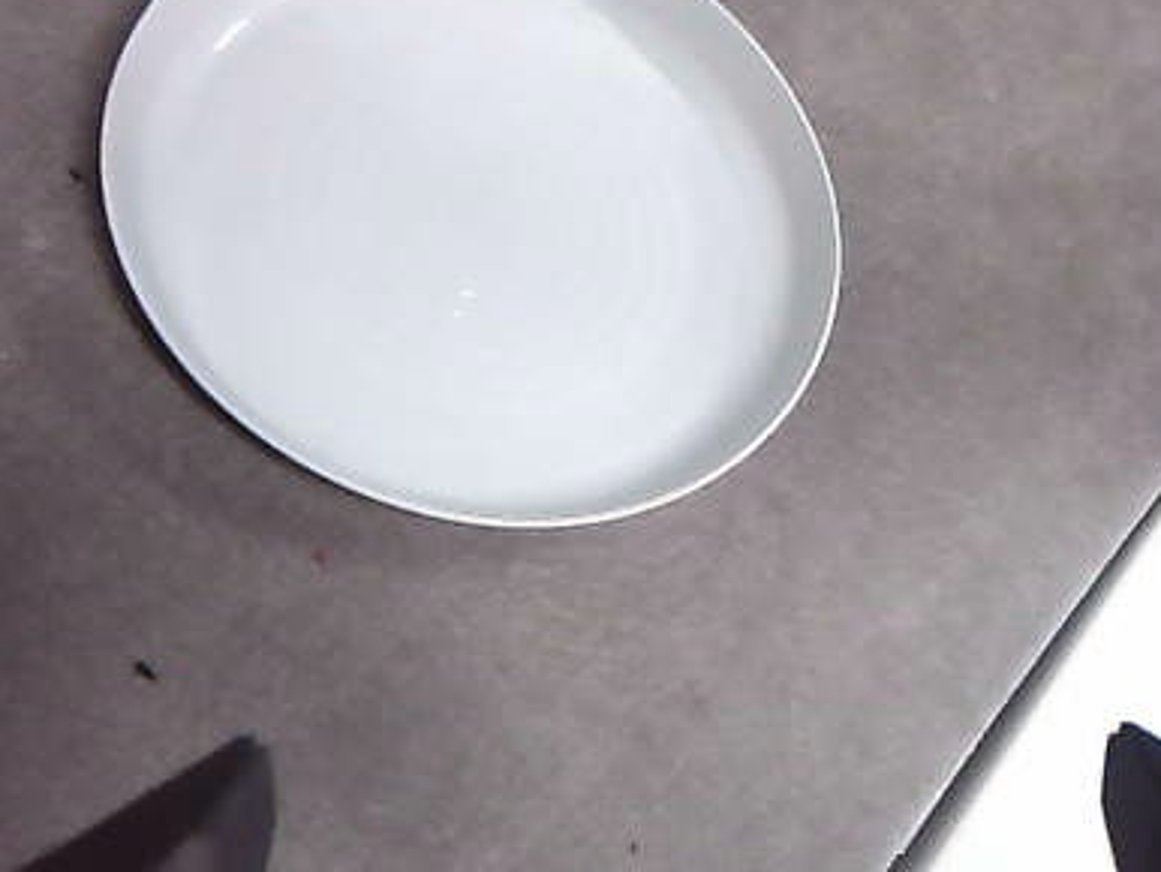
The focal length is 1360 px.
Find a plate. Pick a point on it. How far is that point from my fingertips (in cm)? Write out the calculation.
Where the fingertips would meet: pixel (704, 768), depth ~ 12.3 cm
Plate: pixel (467, 196), depth ~ 35.8 cm
Ahead = object depth - fingertip depth = 35.8 - 12.3 = 23.5 cm
Right of the fingertips ~ -6.0 cm
Down from the fingertips ~ -9.4 cm
Total distance = sqrt(ahead**2 + right**2 + down**2) = sqrt(23.5**2 + (-6.0)**2 + (-9.4)**2) = 26.0 cm
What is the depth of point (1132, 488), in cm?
39.9
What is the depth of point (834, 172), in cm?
40.8
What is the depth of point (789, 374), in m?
0.361
